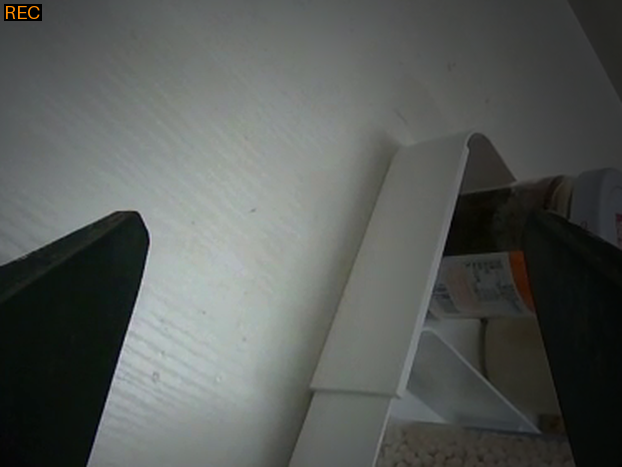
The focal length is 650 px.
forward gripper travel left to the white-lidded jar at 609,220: 0.061 meters
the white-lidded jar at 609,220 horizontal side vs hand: right
